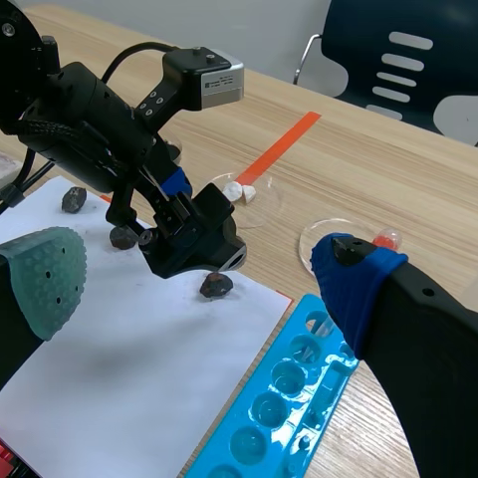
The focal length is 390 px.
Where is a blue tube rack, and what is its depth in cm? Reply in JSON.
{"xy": [295, 398], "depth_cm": 27.4}
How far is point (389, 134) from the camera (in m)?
0.555
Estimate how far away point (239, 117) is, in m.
0.560
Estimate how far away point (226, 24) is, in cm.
122.2
